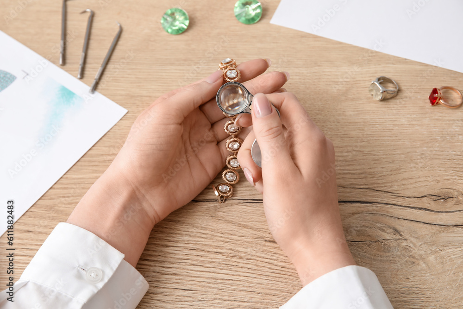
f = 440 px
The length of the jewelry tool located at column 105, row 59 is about 8.7 cm.
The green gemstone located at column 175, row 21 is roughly 3.2 cm across.
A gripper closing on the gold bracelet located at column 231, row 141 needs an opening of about 1.5 cm.
